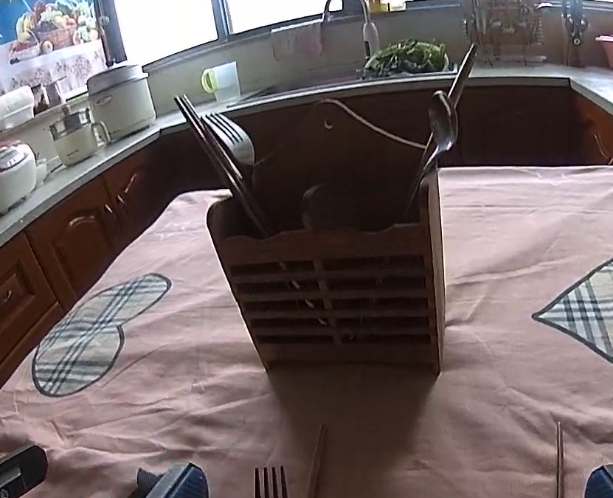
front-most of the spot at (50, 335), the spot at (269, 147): The spot at (269, 147).
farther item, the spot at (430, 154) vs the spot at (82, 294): The spot at (82, 294).
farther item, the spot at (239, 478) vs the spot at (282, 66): The spot at (282, 66).
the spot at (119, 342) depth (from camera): 44.5 cm.
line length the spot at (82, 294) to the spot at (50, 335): 84.6 cm.
